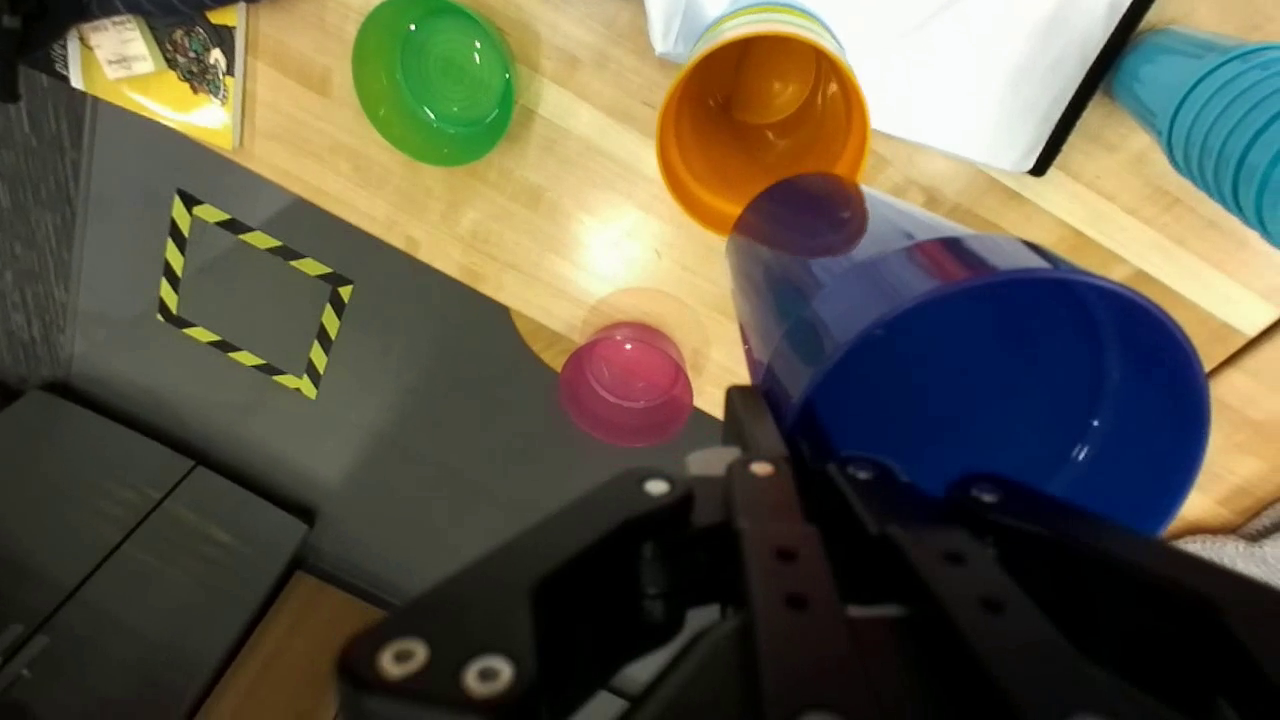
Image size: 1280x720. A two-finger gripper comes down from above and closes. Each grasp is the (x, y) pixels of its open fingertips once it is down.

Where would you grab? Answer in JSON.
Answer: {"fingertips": [[542, 365], [609, 376]]}

